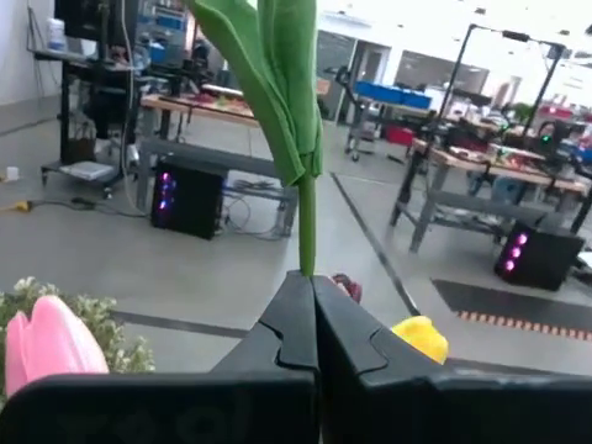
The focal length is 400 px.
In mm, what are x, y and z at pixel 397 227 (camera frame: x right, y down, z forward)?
(975, 55, 3908)

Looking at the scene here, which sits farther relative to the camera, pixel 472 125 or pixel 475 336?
pixel 472 125

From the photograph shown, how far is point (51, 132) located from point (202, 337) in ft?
11.692

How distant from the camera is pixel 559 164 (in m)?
3.435

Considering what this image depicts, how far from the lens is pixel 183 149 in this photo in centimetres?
279.6

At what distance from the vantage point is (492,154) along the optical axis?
341.3cm

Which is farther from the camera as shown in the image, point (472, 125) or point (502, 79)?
point (502, 79)

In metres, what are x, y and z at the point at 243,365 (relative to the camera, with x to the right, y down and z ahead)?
(-0.008, 0.022, 0.060)

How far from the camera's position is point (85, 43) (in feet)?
8.899

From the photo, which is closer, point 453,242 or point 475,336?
point 475,336

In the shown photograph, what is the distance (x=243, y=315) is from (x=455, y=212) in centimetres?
249.7

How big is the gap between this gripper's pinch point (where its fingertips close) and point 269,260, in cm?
263.4

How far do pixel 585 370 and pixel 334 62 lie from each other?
15.418 feet

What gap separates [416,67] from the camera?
18.203 ft

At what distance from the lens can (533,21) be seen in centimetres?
457.4

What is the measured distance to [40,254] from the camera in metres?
2.144

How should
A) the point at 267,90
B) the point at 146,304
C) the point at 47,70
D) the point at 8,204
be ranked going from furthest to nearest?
the point at 47,70 → the point at 8,204 → the point at 146,304 → the point at 267,90

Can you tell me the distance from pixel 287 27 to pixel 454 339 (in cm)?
254.8

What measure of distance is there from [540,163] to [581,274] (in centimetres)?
114.5

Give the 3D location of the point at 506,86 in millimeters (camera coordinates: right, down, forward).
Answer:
(2312, -1488, 4502)

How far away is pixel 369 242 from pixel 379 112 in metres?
3.296

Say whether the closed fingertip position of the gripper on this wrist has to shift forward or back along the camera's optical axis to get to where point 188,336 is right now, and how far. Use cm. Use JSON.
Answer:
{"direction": "forward", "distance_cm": 172.9}

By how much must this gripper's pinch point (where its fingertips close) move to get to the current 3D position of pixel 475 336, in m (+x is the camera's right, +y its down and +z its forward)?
(1.080, 0.673, 2.350)

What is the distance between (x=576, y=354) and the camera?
252.4 cm

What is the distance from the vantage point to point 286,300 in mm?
87

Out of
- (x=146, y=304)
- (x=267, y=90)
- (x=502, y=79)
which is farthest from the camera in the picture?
(x=502, y=79)

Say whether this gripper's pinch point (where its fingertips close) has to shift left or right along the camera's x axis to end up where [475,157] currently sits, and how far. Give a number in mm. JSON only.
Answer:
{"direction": "right", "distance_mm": 1448}
